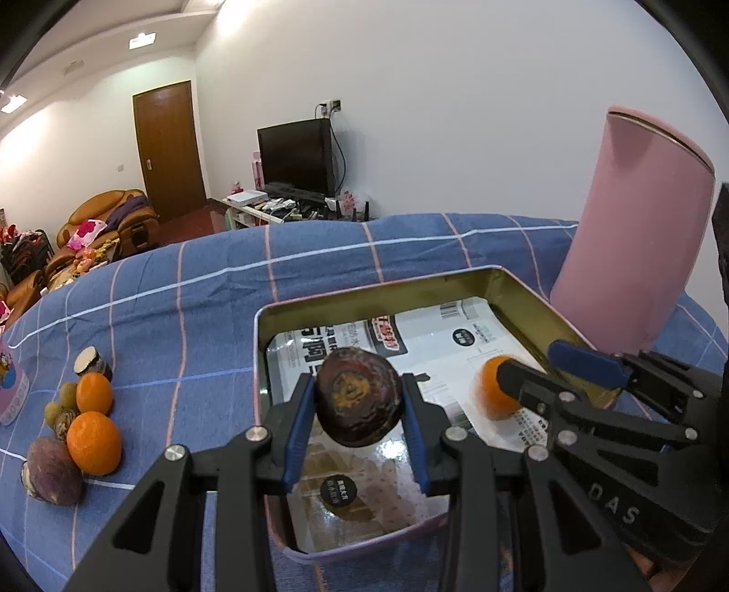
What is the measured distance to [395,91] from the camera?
3.142ft

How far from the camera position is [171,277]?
217 mm

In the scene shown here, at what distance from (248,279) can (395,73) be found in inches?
49.60

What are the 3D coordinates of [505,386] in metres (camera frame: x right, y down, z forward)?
(0.078, 0.039, 0.127)

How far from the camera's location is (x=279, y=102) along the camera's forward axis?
1541mm

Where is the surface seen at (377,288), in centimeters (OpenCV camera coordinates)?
(1.6, -1.7, 20.1)

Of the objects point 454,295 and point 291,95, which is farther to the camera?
point 291,95

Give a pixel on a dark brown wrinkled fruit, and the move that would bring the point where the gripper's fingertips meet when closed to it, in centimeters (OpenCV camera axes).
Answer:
[359,401], offset (0.1, -0.1, -3.0)

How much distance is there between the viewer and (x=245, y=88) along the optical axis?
1.749 m

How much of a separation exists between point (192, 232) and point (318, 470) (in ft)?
11.084

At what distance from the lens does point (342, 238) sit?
241 mm

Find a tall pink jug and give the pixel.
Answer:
(634, 255)

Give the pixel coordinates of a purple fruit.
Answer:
(55, 472)

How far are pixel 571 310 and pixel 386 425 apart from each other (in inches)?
8.64

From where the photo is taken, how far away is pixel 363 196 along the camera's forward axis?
4.602 ft

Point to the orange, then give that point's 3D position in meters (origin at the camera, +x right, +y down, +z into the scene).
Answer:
(490, 401), at (0.080, 0.054, 0.147)

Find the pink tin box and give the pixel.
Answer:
(356, 542)

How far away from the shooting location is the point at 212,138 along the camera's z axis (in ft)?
8.897

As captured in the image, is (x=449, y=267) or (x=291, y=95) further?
(x=291, y=95)

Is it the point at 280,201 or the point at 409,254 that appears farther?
the point at 280,201

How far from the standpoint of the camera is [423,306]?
0.226 m

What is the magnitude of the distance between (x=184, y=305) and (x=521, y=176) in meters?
1.042
